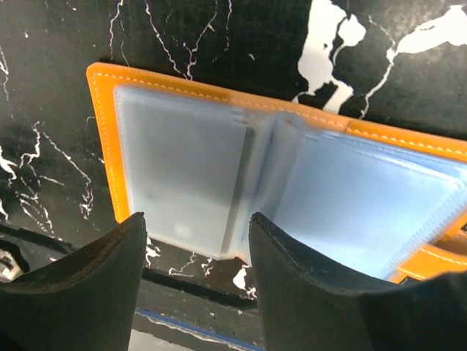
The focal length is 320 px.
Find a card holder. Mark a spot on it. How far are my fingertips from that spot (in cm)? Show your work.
Where the fingertips would meet: pixel (196, 219), depth: about 14.9 cm
Card holder: pixel (373, 189), depth: about 11.4 cm
Ahead = object depth - fingertip depth = 11.4 - 14.9 = -3.5 cm
Right of the fingertips: about 6.4 cm
Down from the fingertips: about -1.5 cm
Total distance = sqrt(ahead^2 + right^2 + down^2) = sqrt((-3.5)^2 + 6.4^2 + (-1.5)^2) = 7.4 cm
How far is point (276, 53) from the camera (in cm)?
10.5
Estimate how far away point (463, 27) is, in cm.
8.6
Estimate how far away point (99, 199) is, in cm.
19.3
